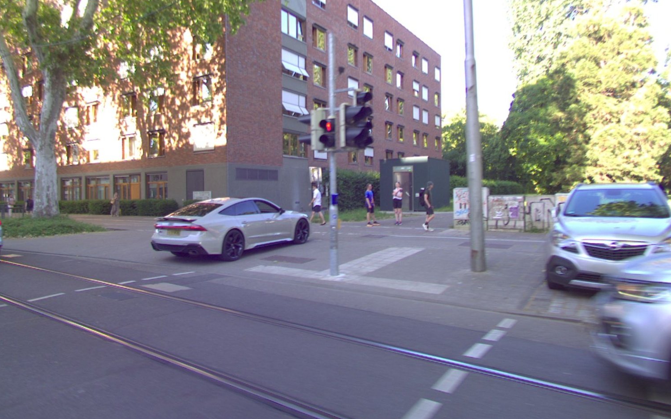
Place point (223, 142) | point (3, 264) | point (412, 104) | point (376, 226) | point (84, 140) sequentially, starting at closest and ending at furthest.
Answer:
point (3, 264) < point (376, 226) < point (223, 142) < point (84, 140) < point (412, 104)

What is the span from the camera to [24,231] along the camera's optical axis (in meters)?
15.3

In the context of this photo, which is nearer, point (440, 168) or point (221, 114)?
point (440, 168)

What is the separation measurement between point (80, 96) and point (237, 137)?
691 inches

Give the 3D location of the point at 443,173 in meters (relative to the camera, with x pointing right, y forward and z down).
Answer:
(6.06, 25.49, -1.99)

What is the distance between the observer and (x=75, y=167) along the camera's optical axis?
36622 mm

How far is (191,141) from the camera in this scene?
28.9m

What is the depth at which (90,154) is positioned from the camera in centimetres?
3522

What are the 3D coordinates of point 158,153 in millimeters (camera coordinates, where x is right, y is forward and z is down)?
(-12660, 30760, -3853)

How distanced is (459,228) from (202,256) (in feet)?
32.4

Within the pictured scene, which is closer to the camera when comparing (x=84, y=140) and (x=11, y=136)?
(x=84, y=140)

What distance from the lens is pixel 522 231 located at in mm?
15006

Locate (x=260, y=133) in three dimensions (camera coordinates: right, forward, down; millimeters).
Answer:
(-5235, 30175, -5110)

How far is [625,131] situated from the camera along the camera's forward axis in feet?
105

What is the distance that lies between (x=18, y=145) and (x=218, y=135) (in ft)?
92.6

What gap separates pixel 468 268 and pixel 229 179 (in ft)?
69.3

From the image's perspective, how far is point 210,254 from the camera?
9.60 metres

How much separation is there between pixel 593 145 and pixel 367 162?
19.0 m

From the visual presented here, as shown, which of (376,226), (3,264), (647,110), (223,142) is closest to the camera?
(3,264)

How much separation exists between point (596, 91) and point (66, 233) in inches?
1385

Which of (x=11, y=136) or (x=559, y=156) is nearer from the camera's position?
(x=559, y=156)

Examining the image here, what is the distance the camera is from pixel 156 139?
3177 centimetres

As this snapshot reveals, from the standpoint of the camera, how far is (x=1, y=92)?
43.8 m
